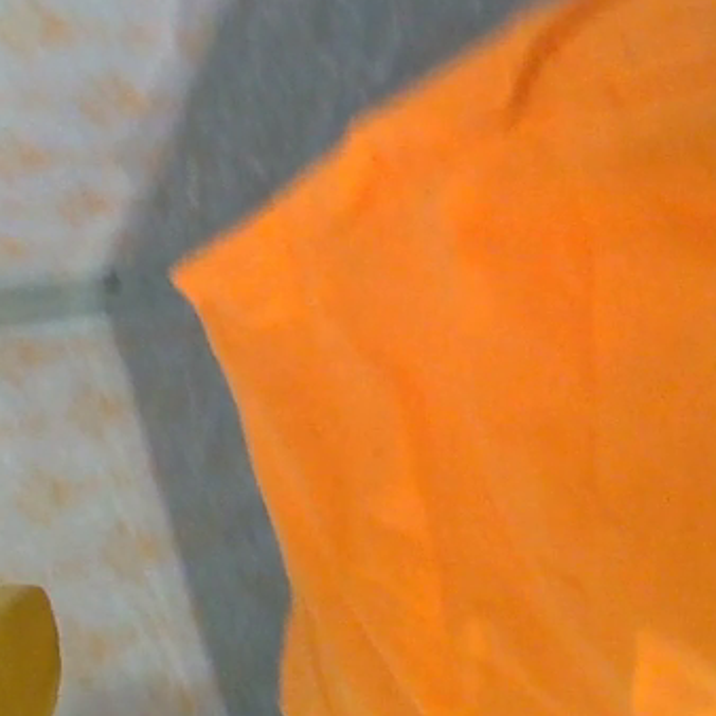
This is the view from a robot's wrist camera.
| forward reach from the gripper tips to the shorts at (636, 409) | 13.6 cm. |
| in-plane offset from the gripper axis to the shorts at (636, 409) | 5.9 cm to the right, 5.8 cm down. |
